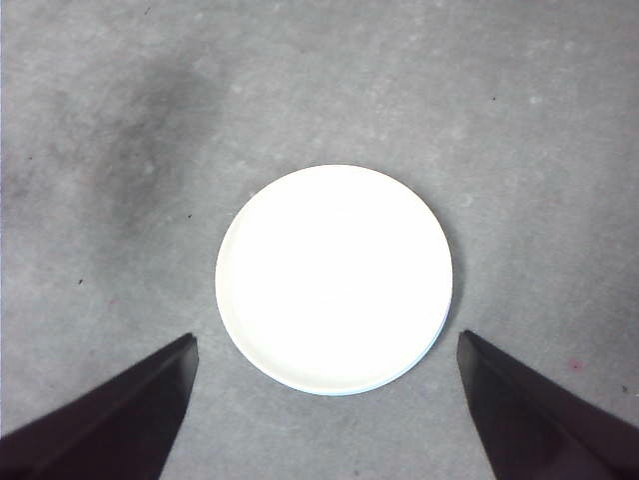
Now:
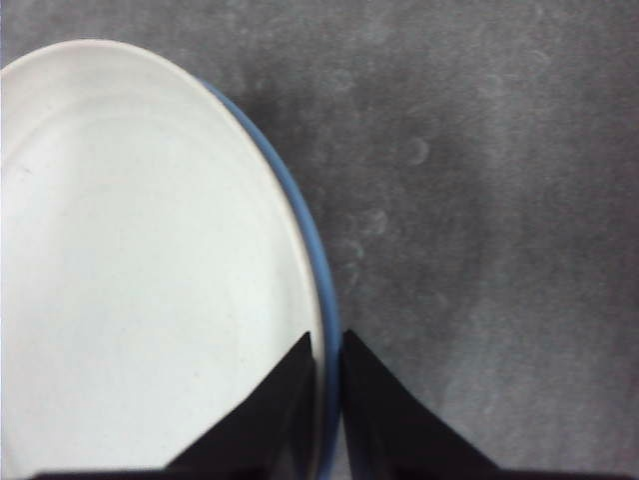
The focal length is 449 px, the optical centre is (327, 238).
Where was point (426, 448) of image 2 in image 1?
on the gripper
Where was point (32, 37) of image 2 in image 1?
[231, 52]
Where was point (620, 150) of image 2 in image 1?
[566, 230]
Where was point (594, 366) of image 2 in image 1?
[529, 324]
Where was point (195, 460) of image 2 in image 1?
on the gripper
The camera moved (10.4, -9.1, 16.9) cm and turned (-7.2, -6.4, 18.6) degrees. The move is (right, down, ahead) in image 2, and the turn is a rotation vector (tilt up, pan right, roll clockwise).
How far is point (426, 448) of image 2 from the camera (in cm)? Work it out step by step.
In image 1: it moves with the camera, so can't triangulate
Depth ≈ 7.1 cm
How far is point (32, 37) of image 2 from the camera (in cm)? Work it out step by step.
In image 1: (231, 52)
Lens distortion: small
Without the rotation = (231, 52) rotated by (7.2, 6.4, -18.6) degrees = (213, 23)
Disparity in x = 213 - 32 = 181 px
Pixels from centre = 213 - 327 = -114 px
Depth = (focal length * move right - pixels from centre * move ahead) / disparity = (449 * 10.4 - (-114) * 16.9) / 181 = (4669.6 - (-1926.6)) / 181 = 6596.2 / 181 = 36.4 cm
